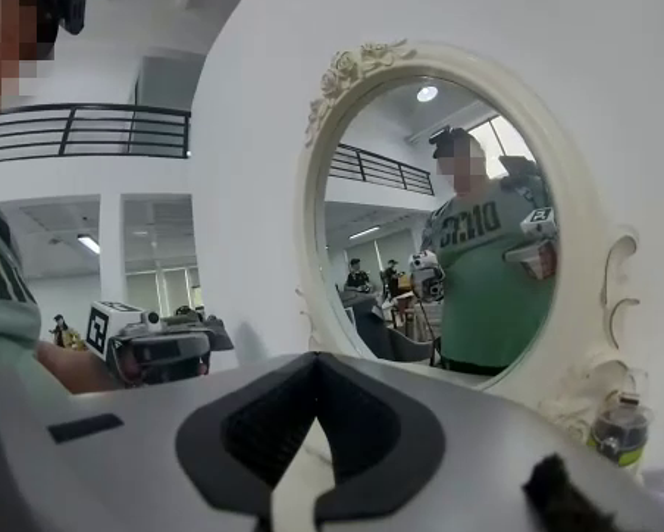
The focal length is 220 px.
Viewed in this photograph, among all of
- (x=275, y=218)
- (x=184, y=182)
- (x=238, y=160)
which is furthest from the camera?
(x=184, y=182)

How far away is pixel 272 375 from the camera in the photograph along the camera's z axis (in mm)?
91

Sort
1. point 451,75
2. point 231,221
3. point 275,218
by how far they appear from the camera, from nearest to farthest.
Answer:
point 451,75 → point 275,218 → point 231,221

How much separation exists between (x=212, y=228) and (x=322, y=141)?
131.8 cm

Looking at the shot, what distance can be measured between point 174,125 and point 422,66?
3.451 meters

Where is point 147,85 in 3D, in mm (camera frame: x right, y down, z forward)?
(-3329, -3198, 2471)

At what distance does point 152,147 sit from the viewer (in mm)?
2110

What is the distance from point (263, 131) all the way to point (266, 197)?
25.2 cm

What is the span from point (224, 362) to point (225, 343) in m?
0.078

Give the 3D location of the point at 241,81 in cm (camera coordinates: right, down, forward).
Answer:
(-45.3, -93.4, 85.3)

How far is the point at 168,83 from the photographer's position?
2.659m

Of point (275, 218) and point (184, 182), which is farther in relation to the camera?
point (184, 182)

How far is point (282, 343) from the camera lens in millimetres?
736

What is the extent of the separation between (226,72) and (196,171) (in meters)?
1.252

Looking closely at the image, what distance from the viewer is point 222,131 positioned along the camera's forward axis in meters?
1.125

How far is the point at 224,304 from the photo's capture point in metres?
1.394

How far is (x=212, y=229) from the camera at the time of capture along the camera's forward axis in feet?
4.821

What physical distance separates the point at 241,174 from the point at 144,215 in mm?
2749

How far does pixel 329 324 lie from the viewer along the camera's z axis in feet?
1.665

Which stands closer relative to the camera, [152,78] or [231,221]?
[231,221]

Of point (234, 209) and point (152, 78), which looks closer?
point (234, 209)

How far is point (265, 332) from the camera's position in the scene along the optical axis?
33.81 inches

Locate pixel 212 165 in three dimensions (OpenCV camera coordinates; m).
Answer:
(-0.851, -0.707, 1.350)
